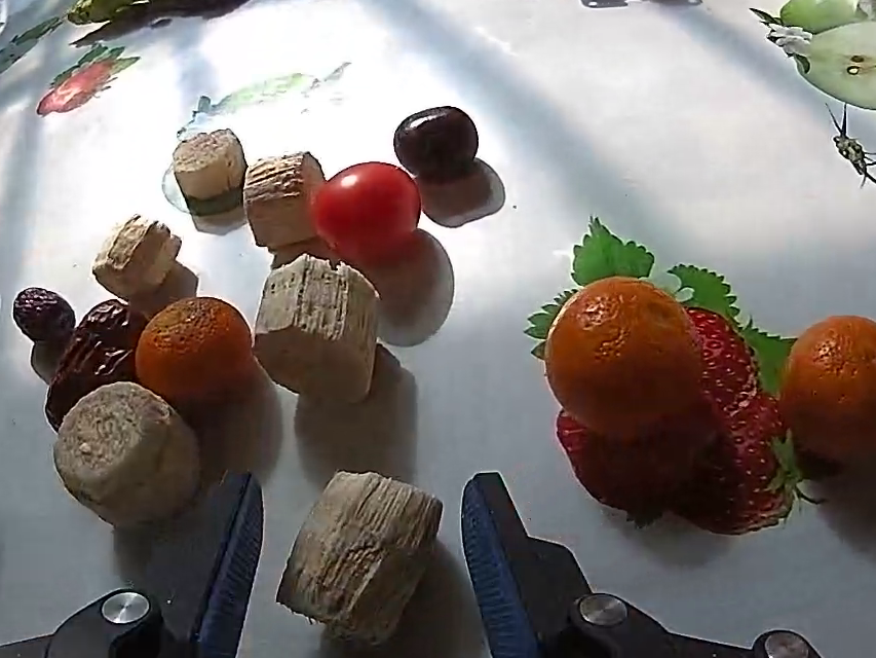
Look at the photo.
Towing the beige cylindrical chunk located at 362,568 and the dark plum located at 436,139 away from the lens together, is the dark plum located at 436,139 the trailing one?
no

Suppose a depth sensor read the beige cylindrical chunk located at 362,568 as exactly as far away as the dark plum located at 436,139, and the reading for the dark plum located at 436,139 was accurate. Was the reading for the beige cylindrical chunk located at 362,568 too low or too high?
too high

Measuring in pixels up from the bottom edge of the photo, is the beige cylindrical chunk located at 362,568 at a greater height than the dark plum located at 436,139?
no

